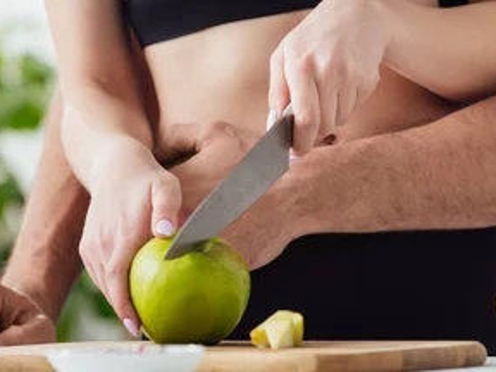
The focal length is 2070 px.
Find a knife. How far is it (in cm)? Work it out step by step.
Position in the image: (238, 188)
Endpoints: (173, 259), (293, 114)
Size in pixels = sqrt((293 - 173)^2 + (259 - 114)^2) = 188 px
Actual size: about 13.4 cm
Depth = focal length * actual size / size in pixels = 2070 * 13.4 / 188 = 147.5 cm
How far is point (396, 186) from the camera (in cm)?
167.7
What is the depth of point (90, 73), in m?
1.822
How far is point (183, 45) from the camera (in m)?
1.808
